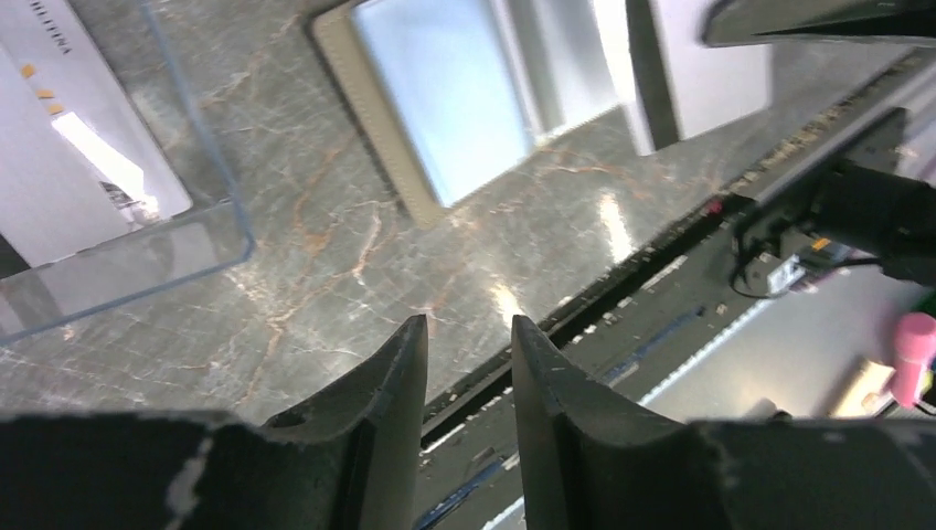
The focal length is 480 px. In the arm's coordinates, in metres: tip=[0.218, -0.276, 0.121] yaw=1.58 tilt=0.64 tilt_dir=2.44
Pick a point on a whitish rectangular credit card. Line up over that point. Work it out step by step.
Whitish rectangular credit card: pixel (60, 69)
Where the gripper would land: (374, 223)
Offset right in the image ≈ -0.104 m
Offset up in the image ≈ 0.074 m
Image right, in the arm's axes = (cos(yaw), sin(yaw)) = (cos(1.58), sin(1.58)) = (-0.009, 1.000)
Image up, in the arm's axes = (-sin(yaw), cos(yaw)) = (-1.000, -0.009)
Move = offset right * image right + offset up * image up = -0.104 * (-0.009, 1.000) + 0.074 * (-1.000, -0.009) = (-0.073, -0.105) m
New position = tip + move = (0.218, -0.276) + (-0.073, -0.105) = (0.145, -0.381) m
Length of the move = sqrt((-0.073)^2 + (-0.105)^2) = 0.128 m
Lined up before moving (within 0.02 m)? 0.128 >= 0.02, so no
